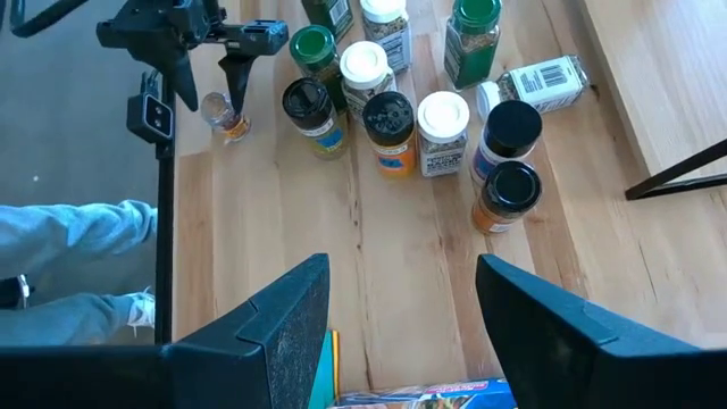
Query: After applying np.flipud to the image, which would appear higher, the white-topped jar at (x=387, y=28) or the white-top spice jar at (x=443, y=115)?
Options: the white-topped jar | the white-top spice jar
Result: the white-top spice jar
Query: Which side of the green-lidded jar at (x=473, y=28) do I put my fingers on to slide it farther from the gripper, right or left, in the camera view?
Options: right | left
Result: left
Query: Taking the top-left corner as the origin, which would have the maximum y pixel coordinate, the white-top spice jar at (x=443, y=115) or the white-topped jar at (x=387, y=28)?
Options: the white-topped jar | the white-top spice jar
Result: the white-top spice jar
